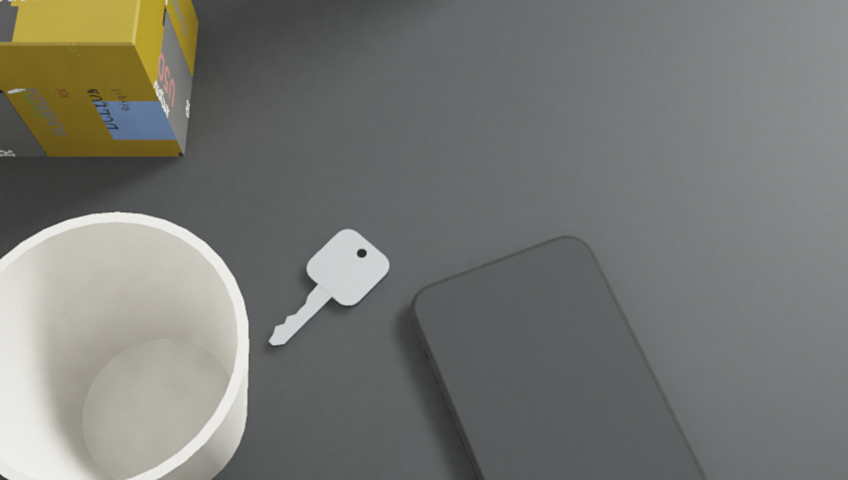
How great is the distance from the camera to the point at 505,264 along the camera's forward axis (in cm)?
38.6

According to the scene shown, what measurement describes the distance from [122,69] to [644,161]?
0.20 m

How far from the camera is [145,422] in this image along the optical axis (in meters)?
0.37

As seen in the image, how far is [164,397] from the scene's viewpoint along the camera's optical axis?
1.216ft

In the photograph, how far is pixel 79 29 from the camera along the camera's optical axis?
0.34m

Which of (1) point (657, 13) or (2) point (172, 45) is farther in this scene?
(1) point (657, 13)

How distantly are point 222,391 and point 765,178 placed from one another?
8.68 inches

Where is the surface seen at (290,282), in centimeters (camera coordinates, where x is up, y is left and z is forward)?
(-1.6, 5.0, 39.2)

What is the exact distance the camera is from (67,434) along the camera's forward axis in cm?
35.3

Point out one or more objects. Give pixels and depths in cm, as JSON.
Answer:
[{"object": "key", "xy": [337, 280], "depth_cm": 38.9}]

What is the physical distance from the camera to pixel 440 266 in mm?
395

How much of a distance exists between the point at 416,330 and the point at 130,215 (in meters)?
0.11

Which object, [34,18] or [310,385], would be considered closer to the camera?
[34,18]

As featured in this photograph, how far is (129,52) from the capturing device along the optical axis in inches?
13.67

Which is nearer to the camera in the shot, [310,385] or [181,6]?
[310,385]

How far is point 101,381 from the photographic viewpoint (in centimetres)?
37.3

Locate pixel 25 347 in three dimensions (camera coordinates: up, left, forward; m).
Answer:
(-0.034, 0.126, 0.333)

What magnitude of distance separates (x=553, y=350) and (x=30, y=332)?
175 millimetres
